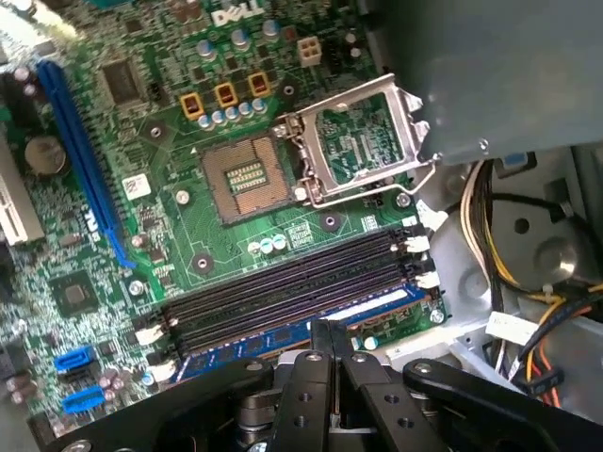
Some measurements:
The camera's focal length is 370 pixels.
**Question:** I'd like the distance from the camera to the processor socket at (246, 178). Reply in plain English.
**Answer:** The processor socket at (246, 178) appears at a camera distance of 20.5 cm.

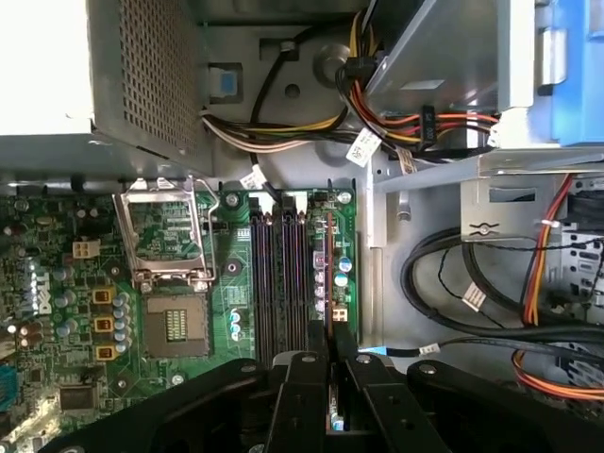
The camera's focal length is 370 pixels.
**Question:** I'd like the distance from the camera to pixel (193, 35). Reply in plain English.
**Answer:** Pixel (193, 35) appears at a camera distance of 21.2 cm.

